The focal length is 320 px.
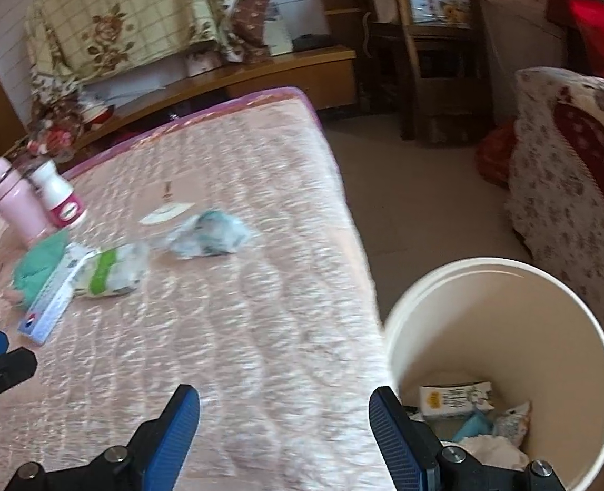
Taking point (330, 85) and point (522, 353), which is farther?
point (330, 85)

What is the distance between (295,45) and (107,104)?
0.991m

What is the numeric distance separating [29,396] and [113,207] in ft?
0.942

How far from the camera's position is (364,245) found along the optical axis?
91.3 cm

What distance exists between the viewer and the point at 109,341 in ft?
0.733

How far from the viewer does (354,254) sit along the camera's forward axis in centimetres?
25.0

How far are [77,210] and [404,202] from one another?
0.920 meters

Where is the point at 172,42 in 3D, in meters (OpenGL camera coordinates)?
(-0.572, 0.993, -1.223)

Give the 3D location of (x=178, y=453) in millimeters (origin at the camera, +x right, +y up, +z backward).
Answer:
(-39, -64, -80)

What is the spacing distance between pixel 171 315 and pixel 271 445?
130 mm

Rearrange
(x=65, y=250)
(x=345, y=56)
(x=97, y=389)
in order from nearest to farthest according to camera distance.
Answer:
(x=97, y=389), (x=65, y=250), (x=345, y=56)

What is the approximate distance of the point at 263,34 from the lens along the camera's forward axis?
1.215m

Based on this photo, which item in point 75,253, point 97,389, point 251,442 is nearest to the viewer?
point 251,442

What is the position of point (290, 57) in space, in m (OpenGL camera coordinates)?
(-0.036, 0.847, -1.267)

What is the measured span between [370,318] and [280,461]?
0.341ft

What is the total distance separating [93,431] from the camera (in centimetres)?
16.3

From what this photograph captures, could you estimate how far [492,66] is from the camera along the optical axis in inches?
40.33

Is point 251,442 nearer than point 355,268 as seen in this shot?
Yes

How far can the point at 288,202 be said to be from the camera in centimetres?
30.8

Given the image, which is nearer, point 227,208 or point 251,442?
point 251,442

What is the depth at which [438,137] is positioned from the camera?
4.007 ft

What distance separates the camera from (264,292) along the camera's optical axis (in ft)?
0.753

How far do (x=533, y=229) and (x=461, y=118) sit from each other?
2.251 ft
